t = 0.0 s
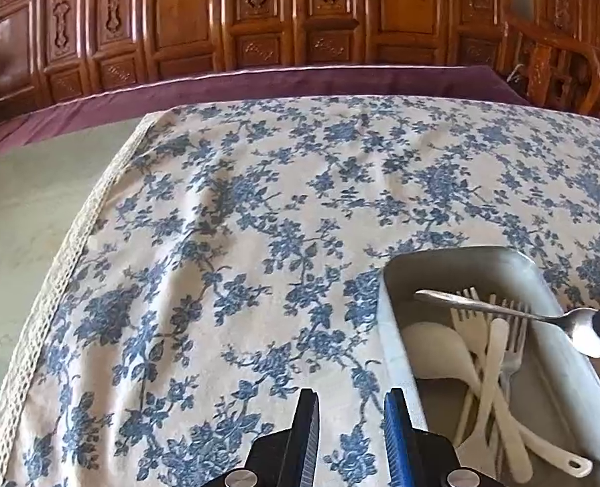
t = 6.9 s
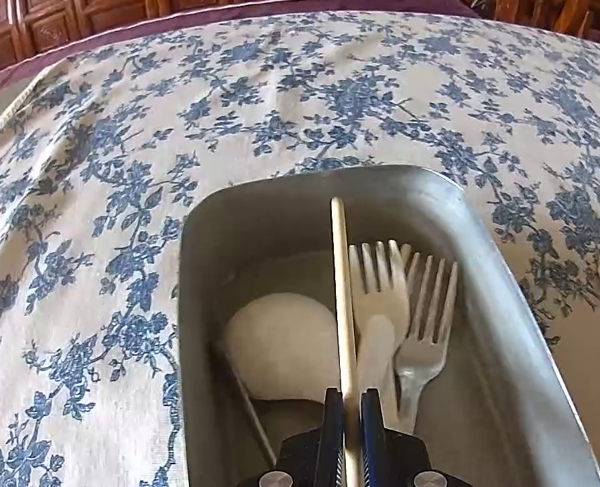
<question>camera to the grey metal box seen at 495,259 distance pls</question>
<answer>149 mm</answer>
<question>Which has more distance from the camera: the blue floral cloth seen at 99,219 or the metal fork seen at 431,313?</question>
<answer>the blue floral cloth</answer>
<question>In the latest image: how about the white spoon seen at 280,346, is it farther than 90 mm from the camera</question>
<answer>yes</answer>
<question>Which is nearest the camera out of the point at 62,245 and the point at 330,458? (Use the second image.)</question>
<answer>the point at 330,458</answer>
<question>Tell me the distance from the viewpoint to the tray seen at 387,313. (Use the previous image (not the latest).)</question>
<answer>248 mm</answer>
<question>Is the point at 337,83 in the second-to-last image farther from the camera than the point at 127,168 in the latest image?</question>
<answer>yes</answer>
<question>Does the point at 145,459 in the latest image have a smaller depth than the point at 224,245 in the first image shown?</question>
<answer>yes</answer>
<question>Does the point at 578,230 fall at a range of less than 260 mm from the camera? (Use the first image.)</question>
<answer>no</answer>
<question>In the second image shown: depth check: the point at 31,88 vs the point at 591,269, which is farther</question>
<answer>the point at 31,88</answer>
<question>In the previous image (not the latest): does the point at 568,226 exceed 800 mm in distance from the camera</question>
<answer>no</answer>
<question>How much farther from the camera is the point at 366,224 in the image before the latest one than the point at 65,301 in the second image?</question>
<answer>189 mm</answer>
